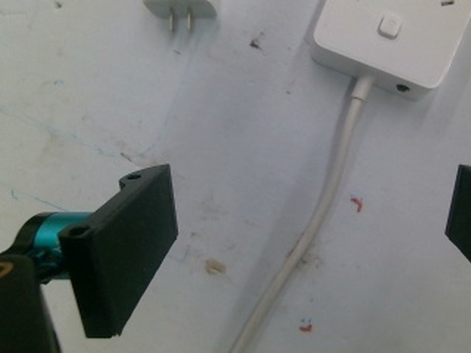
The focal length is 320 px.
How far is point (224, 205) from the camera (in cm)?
23.2
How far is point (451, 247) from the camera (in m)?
0.22
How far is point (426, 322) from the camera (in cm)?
22.3
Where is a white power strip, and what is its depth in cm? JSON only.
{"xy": [389, 40], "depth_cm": 19.6}
